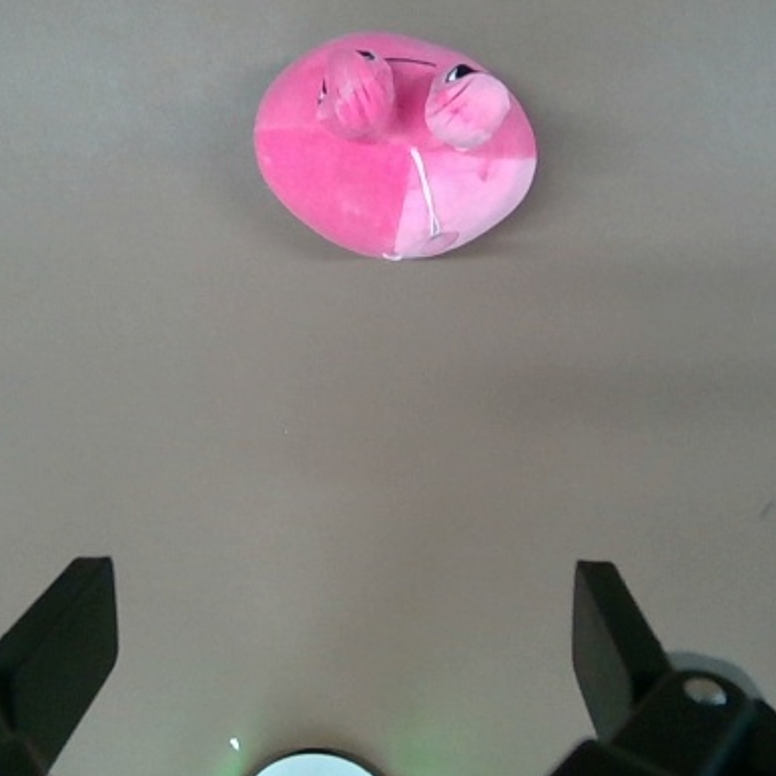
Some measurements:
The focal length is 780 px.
[request] What's the actual width across the pink toy in cm? A rough figure will do. Leave out the unit.
[reply] 16
[request] What's the camera's distance to the pink toy in cm? A rough figure will do. Leave out the unit.
[reply] 47
